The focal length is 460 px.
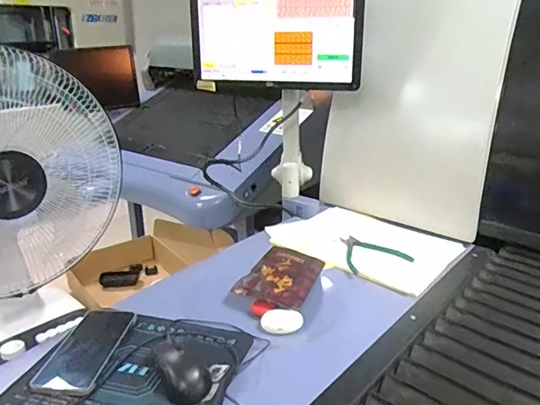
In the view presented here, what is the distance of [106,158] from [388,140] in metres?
0.62

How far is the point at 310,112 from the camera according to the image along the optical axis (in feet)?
6.20

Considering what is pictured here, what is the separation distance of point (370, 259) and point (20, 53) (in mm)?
768

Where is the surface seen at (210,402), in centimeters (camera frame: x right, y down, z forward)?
(-6.9, 23.1, 53.1)

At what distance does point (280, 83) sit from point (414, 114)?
0.965ft

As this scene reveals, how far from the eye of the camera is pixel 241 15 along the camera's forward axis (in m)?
0.96

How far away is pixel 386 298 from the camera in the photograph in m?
0.74

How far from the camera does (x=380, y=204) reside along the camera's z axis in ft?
3.39

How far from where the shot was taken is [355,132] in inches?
41.12

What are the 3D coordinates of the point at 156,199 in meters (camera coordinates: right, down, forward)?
(-0.487, -0.011, 1.975)

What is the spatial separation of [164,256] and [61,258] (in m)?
0.46

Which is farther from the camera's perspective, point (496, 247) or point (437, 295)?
point (496, 247)

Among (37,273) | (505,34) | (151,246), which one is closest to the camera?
(505,34)

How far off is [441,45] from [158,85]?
1.92 meters

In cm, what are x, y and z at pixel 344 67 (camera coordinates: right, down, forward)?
(15.3, -27.6, 93.5)

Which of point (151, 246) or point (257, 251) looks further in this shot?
point (151, 246)

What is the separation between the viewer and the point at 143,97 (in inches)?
99.98

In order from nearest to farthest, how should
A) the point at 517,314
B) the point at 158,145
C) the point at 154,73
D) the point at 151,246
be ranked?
the point at 517,314
the point at 151,246
the point at 158,145
the point at 154,73

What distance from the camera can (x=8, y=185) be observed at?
852mm

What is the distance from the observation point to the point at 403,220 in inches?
39.86

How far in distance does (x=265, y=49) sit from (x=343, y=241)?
43.8cm

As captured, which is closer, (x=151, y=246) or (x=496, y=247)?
(x=496, y=247)

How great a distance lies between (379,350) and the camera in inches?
24.75
